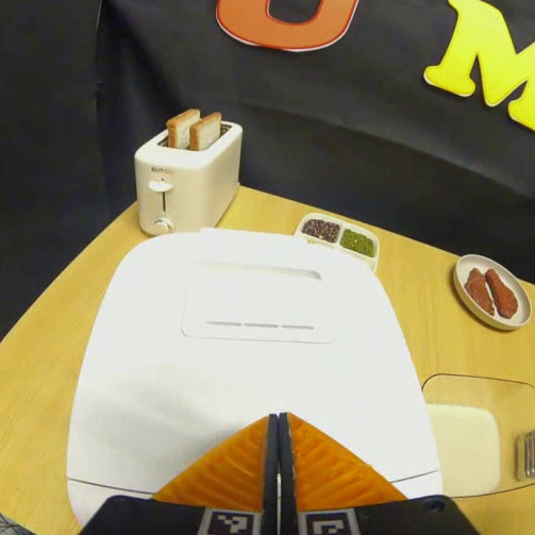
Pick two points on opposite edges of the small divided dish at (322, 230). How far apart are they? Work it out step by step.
True size: about 14.5 cm
Opposite edges: (302, 220), (379, 255)
Size in the image = sqrt((379 - 302)^2 + (255 - 220)^2) = 85 px
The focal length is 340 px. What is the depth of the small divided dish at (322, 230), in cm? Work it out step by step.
Depth = focal length * true size / size in the image = 340 * 14.5 / 85 = 58.0 cm
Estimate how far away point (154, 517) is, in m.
0.060
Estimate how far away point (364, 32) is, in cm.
49.0
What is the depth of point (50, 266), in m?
0.694
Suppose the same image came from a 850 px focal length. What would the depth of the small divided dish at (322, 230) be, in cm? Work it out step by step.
Depth = focal length * true size / size in the image = 850 * 14.5 / 85 = 145.0 cm
